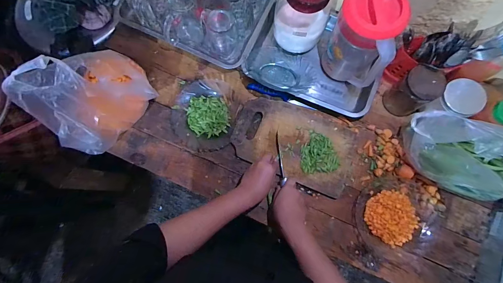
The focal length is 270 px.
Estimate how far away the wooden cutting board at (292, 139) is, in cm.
68.0
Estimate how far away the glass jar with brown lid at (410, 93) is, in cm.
64.9
